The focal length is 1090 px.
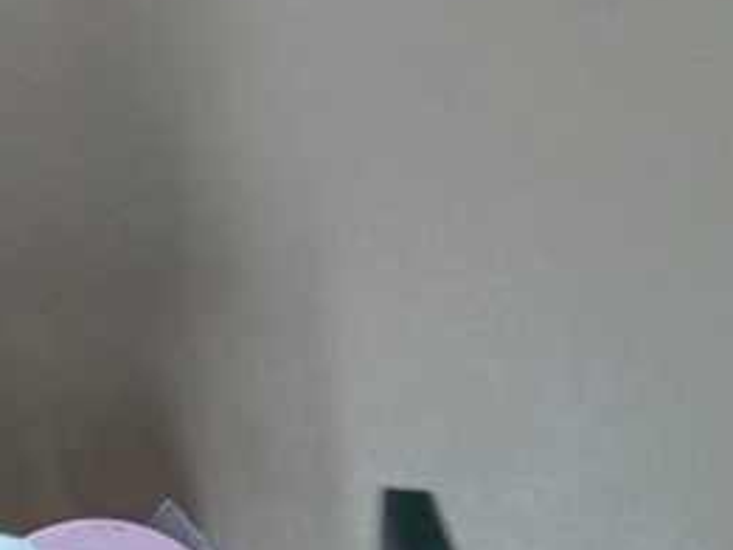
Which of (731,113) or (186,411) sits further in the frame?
(731,113)

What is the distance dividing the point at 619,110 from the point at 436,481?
114 mm

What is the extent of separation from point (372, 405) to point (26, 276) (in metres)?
0.098

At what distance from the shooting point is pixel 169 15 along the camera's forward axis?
11.84 inches

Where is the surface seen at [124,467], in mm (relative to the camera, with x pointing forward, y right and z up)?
(285, -63, -50)

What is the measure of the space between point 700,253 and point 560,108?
0.054 meters

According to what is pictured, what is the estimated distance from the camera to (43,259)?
289 millimetres

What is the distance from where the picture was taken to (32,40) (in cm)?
29.5

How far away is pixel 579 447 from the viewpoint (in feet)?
0.982

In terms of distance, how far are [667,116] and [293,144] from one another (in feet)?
0.345

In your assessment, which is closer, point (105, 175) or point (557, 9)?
point (105, 175)

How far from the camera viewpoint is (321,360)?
0.965 ft

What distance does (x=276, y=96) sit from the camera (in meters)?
0.302

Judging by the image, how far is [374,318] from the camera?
0.297 meters

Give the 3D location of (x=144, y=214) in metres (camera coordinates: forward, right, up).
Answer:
(0.293, -0.061, 0.016)

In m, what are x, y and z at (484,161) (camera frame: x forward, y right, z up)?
(0.306, 0.032, 0.032)

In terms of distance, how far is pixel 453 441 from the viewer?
29.5 centimetres

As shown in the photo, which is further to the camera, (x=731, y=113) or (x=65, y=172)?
(x=731, y=113)

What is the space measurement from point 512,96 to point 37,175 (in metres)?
0.134

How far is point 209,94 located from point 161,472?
0.103 meters

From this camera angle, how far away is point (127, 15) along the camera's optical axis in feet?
0.982
